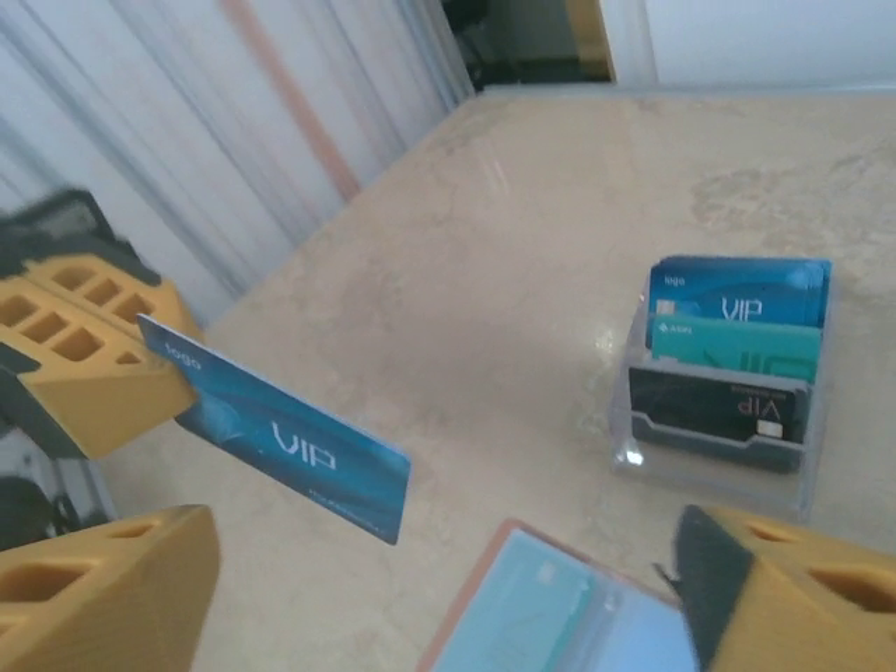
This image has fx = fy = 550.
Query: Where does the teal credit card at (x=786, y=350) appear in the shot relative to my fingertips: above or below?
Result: above
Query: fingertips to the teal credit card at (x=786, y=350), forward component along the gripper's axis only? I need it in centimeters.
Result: 19.2
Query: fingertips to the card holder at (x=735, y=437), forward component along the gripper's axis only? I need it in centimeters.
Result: 17.7
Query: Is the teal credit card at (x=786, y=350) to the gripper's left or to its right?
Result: right
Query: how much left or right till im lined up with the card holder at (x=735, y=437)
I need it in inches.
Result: right 6.2
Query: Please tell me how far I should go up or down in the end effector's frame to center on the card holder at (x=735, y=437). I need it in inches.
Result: down 4.5
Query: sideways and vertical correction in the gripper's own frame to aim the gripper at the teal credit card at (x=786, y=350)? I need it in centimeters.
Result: right 18.0 and down 6.8
